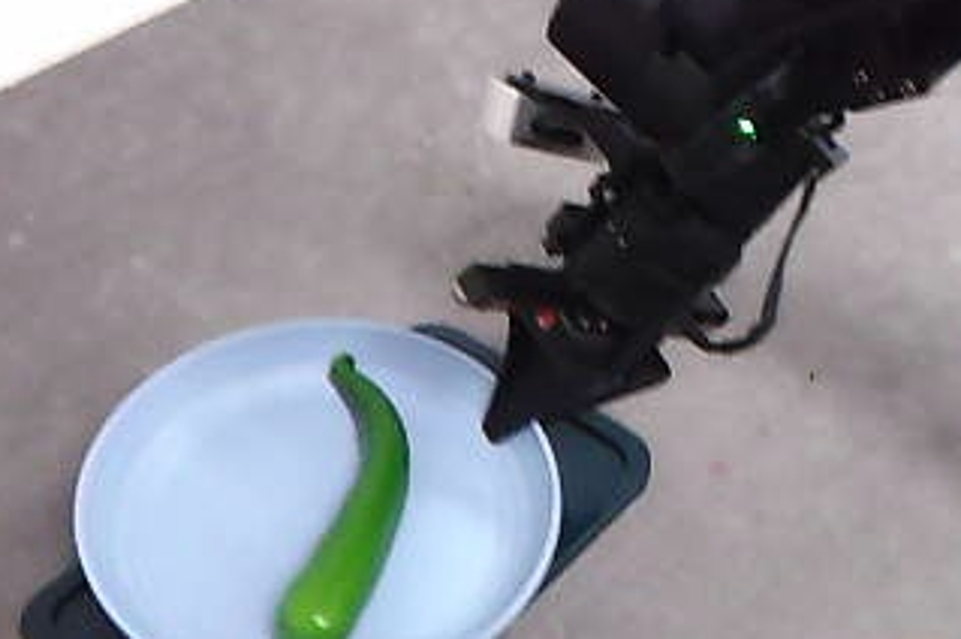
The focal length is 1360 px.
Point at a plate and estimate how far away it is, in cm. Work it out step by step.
Position in the image: (212, 477)
Edge pixels: (76, 512), (558, 512)
Size in the image = 558 - 76 = 482 px
True size ≈ 21.4 cm
Distance = focal length * true size / size in the image = 1360 * 21.4 / 482 = 60.4 cm
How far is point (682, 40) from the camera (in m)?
0.489
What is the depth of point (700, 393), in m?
0.724
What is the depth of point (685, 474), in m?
0.684
